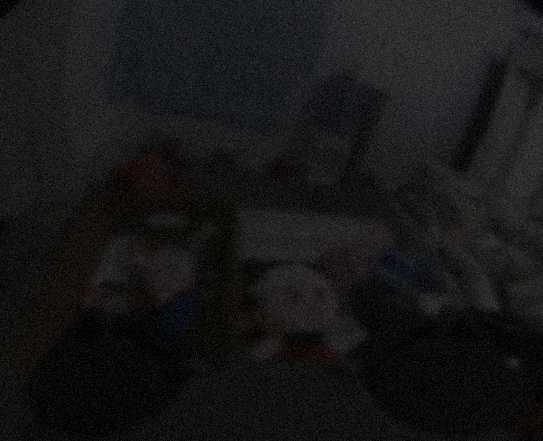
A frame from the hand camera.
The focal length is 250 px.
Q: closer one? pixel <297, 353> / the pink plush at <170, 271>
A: pixel <297, 353>
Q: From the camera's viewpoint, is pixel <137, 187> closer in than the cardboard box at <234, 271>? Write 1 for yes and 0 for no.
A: 0
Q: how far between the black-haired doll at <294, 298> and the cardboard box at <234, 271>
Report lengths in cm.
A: 9.0cm
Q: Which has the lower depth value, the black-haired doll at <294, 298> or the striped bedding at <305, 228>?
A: the black-haired doll
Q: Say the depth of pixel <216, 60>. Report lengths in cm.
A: 132.2cm
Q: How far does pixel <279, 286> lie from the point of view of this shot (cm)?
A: 35.0cm
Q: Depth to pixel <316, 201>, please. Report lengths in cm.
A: 162.3cm
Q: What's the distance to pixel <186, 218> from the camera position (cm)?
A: 48.0cm
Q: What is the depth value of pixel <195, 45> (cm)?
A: 122.4cm
